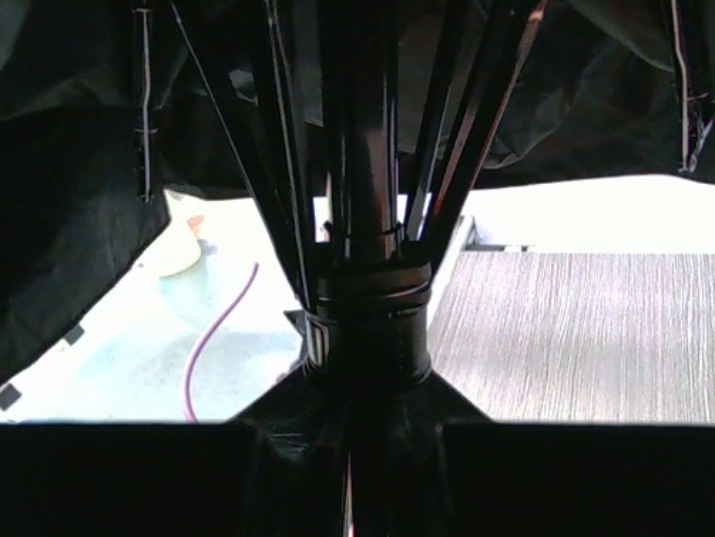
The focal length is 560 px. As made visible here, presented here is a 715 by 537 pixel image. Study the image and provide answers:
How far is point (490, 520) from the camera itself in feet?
0.11

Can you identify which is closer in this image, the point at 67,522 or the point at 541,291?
the point at 67,522

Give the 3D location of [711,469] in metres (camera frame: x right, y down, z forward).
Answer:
(0.021, 0.012, 0.032)

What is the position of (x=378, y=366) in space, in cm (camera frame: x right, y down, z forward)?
(0.4, 1.7, 9.7)

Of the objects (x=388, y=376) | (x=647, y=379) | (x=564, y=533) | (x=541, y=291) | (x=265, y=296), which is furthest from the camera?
(x=265, y=296)

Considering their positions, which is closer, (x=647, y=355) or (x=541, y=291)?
(x=647, y=355)

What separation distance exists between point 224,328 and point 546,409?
42.0cm

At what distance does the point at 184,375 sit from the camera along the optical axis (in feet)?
2.20

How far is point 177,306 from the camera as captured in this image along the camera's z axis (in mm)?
799

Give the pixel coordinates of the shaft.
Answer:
(356, 136)

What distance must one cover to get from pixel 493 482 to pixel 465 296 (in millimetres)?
619

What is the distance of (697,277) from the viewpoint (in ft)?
1.84

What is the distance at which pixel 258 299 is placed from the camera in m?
0.76

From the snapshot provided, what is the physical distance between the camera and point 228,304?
76.7 centimetres

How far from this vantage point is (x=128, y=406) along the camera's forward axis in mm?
661

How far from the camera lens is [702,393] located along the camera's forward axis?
0.46 metres

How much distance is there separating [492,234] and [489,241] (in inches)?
0.66

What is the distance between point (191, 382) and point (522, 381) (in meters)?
0.38
